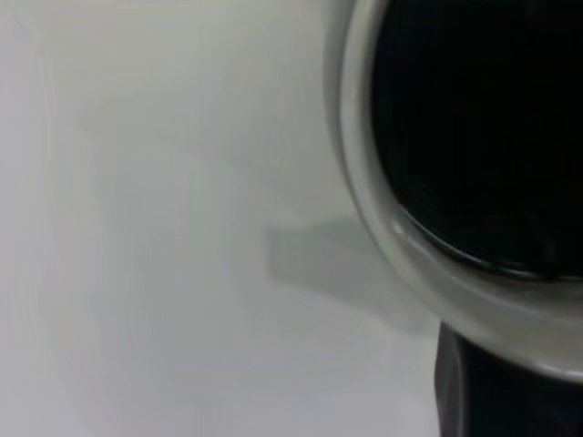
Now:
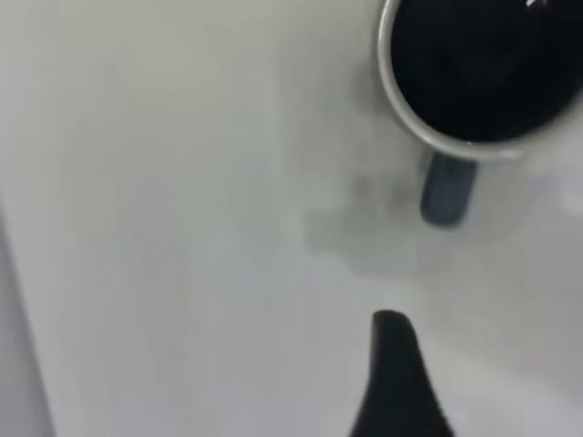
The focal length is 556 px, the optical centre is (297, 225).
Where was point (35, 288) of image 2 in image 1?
out of view
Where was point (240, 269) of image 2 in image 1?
[116, 201]
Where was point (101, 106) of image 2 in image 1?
out of view
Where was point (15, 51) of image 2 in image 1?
out of view
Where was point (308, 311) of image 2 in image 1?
[228, 254]
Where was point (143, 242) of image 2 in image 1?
out of view
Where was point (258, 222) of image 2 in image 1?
[124, 122]
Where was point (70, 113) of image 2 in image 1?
out of view
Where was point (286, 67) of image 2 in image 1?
out of view
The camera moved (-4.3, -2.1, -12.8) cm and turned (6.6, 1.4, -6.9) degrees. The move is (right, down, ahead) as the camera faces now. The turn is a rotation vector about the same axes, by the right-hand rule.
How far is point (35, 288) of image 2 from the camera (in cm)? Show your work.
Same point in image 1: out of view, so can't triangulate
Depth by eye ≈ 39.6 cm
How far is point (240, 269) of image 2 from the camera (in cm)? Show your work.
Same point in image 1: (116, 201)
Lens distortion: small
Without the rotation = (116, 201) rotated by (-6.6, -1.4, 6.9) degrees = (101, 242)
Disparity in x = 101 - 240 = -139 px
Pixels from centre = 101 - 297 = -196 px
Depth = (focal length * move right - pixels from centre * move ahead) / disparity = (556 * (-4.3) - (-196) * (-12.8)) / (-139) = (-2390.8 - 2508.8) / (-139) = -4899.6 / (-139) = 35.2 cm
